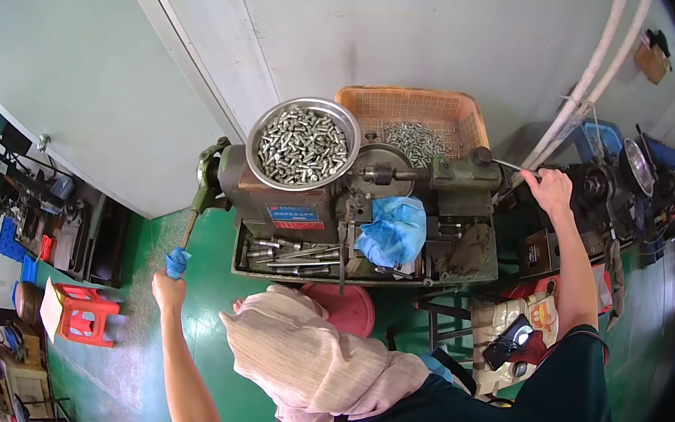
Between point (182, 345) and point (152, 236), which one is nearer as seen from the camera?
point (182, 345)

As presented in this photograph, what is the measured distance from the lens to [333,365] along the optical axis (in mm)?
349

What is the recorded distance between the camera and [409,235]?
0.427 m

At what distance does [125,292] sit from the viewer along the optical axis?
4.329 ft

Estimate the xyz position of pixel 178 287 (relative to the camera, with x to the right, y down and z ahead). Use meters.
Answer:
(-0.282, 0.142, 0.392)

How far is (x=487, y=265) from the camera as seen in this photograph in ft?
1.920

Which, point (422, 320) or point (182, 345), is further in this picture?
point (422, 320)

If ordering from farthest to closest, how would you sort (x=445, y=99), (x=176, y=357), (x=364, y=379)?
(x=445, y=99)
(x=364, y=379)
(x=176, y=357)

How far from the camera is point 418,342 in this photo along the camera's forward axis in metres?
1.106

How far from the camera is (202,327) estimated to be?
4.136 ft

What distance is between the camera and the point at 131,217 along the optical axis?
1.473 metres

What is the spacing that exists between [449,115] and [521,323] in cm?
64.7

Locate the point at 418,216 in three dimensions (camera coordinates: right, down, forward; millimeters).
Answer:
(141, 11, 442)

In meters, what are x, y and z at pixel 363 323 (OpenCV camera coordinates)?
(0.097, 0.403, 0.872)

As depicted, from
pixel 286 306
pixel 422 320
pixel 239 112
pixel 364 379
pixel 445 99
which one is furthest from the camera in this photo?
pixel 422 320

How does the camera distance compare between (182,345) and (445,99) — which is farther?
(445,99)

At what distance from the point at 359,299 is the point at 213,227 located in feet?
3.327

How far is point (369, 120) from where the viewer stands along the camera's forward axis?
76.3 centimetres

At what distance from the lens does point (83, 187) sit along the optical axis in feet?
4.586

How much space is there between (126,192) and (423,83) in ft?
5.034

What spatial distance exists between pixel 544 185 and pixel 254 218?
0.608 meters

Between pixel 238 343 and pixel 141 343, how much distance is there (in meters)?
1.536

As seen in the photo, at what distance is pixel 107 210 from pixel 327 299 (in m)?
1.704
